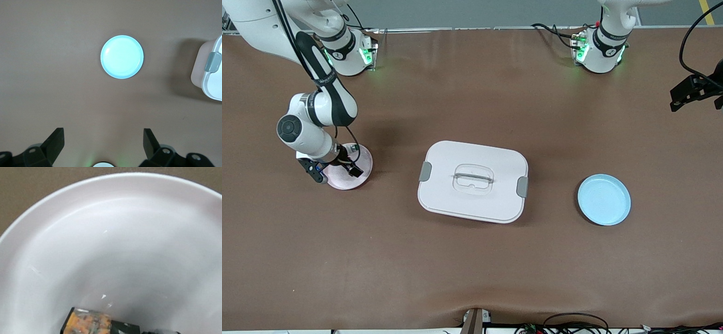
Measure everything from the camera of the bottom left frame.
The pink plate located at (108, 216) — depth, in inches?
5.7 inches.
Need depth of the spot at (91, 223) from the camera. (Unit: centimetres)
14.6 centimetres.
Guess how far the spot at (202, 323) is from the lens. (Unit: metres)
0.151 metres.
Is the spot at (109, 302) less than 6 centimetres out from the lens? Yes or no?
No.
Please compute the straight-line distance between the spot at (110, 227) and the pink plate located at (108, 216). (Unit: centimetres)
0.6 centimetres.
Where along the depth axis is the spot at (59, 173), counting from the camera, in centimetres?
15.0 centimetres.
